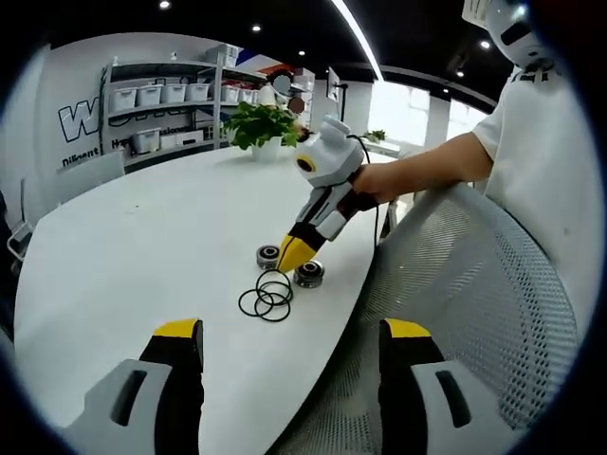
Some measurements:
Distance of the surface at (369,125) relative to the surface at (365,300)? Answer: About 5.741 metres, straight-line.
depth from camera for the surface at (450,244) Answer: Approximately 0.189 metres.
Need to know if the surface at (167,257) is further from the camera than the surface at (156,354). True or false? Answer: True.
